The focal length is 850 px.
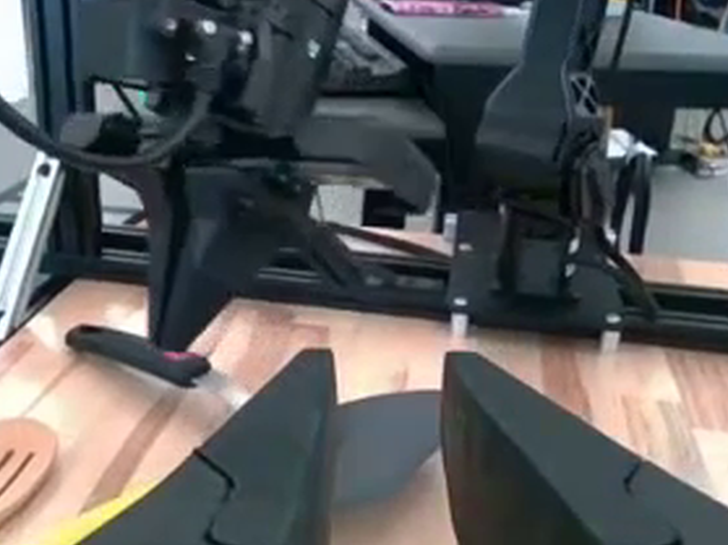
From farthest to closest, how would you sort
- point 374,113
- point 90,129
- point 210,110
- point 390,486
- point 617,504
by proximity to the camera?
point 374,113 > point 390,486 > point 90,129 > point 210,110 > point 617,504

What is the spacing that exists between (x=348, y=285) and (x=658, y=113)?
543 mm

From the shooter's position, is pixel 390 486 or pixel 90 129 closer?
pixel 90 129

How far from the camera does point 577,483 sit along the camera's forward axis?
0.07 m

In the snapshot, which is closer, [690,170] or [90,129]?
[90,129]

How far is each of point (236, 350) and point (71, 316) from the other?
131mm

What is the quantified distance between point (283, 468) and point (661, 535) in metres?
0.03

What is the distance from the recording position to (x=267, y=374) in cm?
55.8

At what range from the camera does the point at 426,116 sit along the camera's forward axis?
0.96m

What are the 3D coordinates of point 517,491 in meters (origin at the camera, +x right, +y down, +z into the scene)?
(0.014, 0.019, 0.077)

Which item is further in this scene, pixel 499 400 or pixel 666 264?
pixel 666 264

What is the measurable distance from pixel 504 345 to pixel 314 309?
145mm

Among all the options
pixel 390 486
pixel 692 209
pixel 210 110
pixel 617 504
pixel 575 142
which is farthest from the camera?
pixel 692 209

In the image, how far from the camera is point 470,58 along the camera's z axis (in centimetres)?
92.1

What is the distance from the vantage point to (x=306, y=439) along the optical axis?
0.258 ft

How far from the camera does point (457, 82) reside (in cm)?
91.8

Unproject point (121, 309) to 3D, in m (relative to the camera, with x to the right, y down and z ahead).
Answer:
(-0.183, 0.027, 0.632)

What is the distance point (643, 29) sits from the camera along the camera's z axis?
3.815 ft

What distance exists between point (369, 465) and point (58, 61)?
1.247 ft

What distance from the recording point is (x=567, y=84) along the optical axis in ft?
1.88

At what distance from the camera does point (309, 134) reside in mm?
331

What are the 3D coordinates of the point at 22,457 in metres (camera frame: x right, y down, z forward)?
(-0.184, 0.100, 0.449)

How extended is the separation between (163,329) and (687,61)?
32.54 inches
